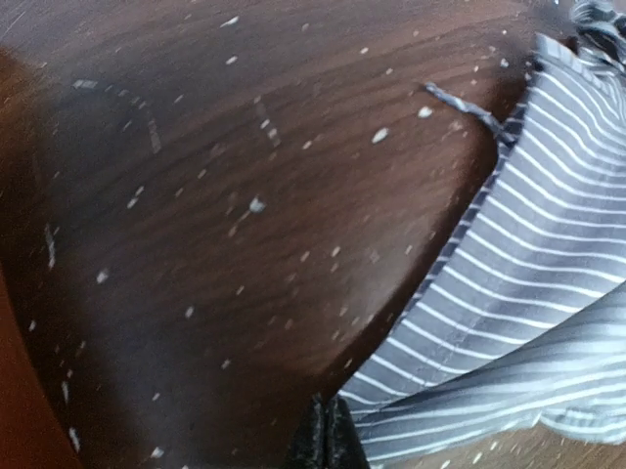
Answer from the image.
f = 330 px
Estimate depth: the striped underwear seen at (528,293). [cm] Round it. Estimated at 10cm.
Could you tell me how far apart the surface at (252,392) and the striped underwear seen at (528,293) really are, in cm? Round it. roughly 10cm
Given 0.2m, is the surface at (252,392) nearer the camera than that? Yes.
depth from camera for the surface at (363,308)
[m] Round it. 0.10m, roughly.
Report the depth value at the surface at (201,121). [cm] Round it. It's roughly 10cm from the lens.
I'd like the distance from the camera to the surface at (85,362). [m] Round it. Roughly 0.09m.
